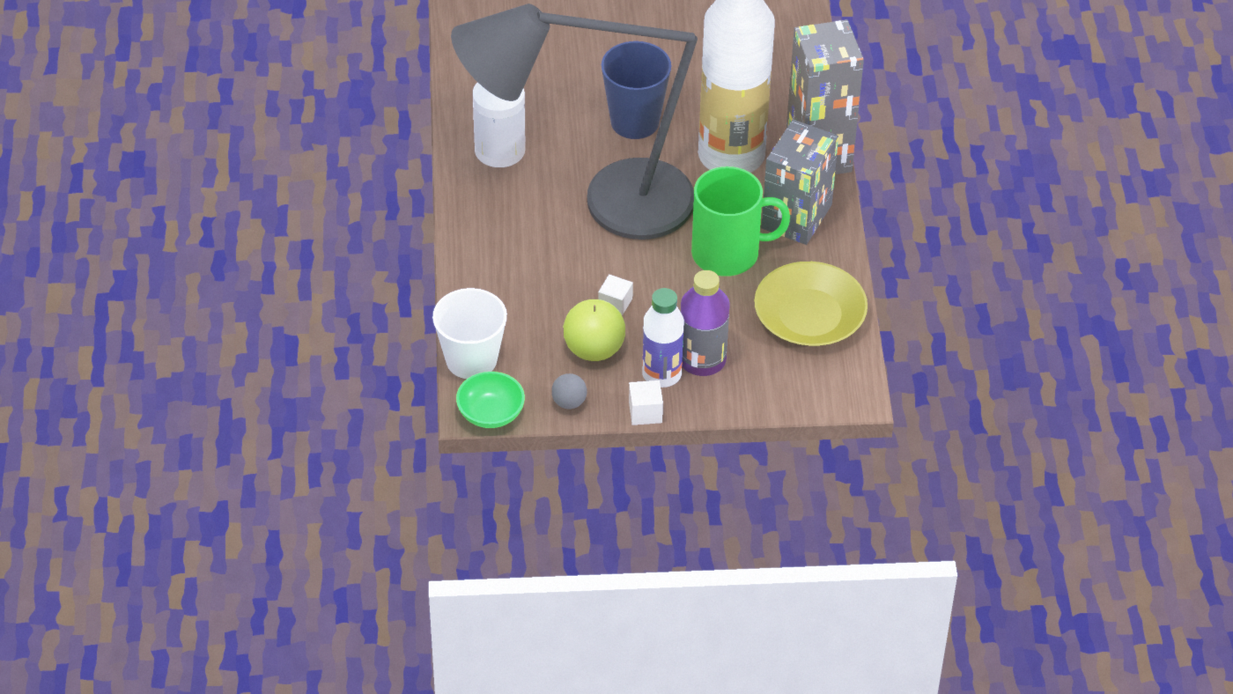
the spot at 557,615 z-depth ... 3.18 m.
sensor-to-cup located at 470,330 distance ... 3.61 m.
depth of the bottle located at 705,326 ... 3.52 m.
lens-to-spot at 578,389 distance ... 3.53 m.
